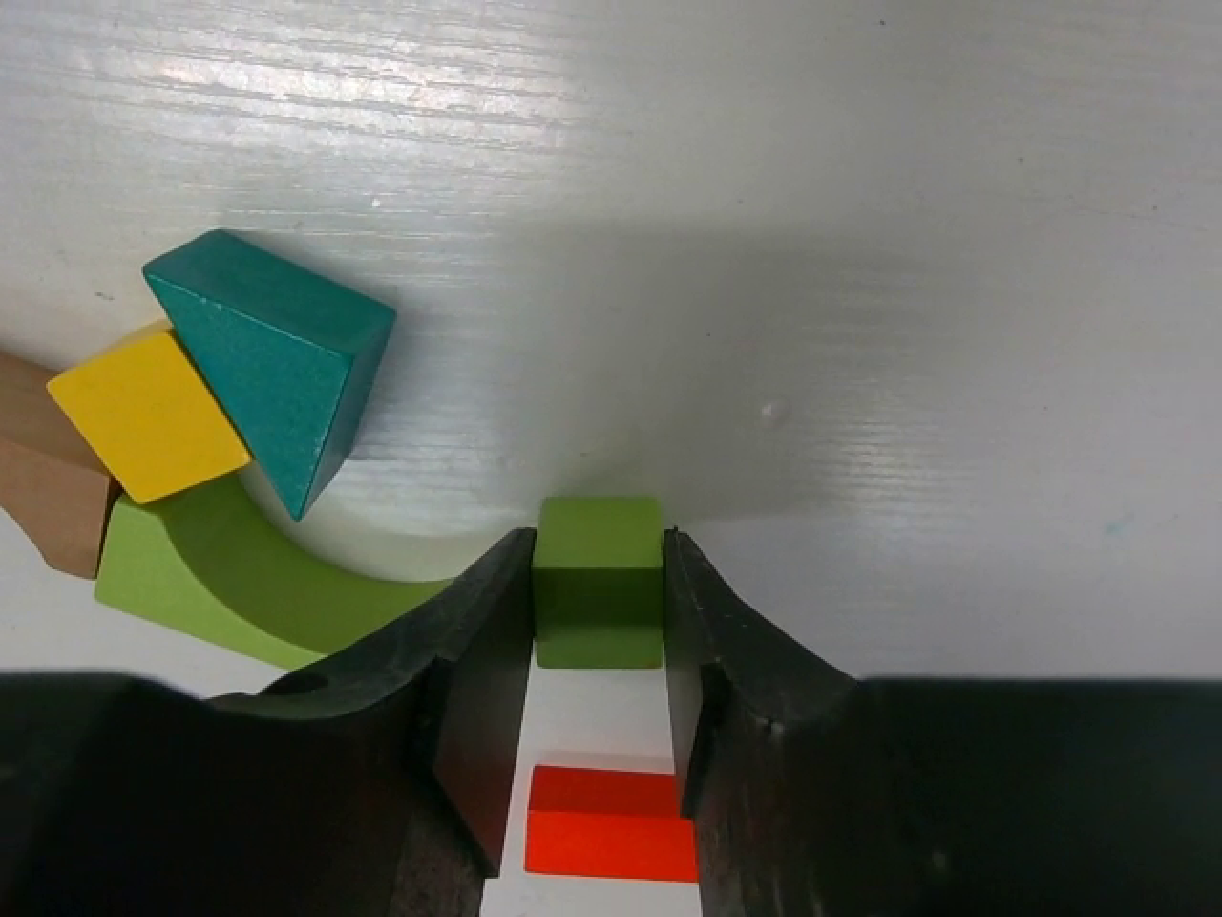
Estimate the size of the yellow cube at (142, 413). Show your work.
True size ≈ 2.5 cm
Opposite edges: (104, 352), (188, 486)
Apparent size = √((188 - 104)² + (486 - 352)²) = 158 px
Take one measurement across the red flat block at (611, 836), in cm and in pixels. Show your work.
True size ≈ 2.8 cm
Opposite edges: (609, 877), (616, 770)
Apparent size = √((616 - 609)² + (877 - 770)²) = 107 px
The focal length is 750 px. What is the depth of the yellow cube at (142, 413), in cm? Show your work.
Distance from the camera = focal length × true size / apparent size = 750 × 2.5 / 158 = 11.9 cm
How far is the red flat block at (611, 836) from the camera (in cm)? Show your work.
Distance from the camera = focal length × true size / apparent size = 750 × 2.8 / 107 = 19.6 cm
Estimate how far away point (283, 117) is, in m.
0.122
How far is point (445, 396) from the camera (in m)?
0.145
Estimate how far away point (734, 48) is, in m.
0.118
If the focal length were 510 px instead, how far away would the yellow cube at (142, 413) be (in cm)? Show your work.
Distance from the camera = focal length × true size / apparent size = 510 × 2.5 / 158 = 8.1 cm
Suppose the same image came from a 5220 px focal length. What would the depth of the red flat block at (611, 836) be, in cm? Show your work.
Distance from the camera = focal length × true size / apparent size = 5220 × 2.8 / 107 = 136.6 cm
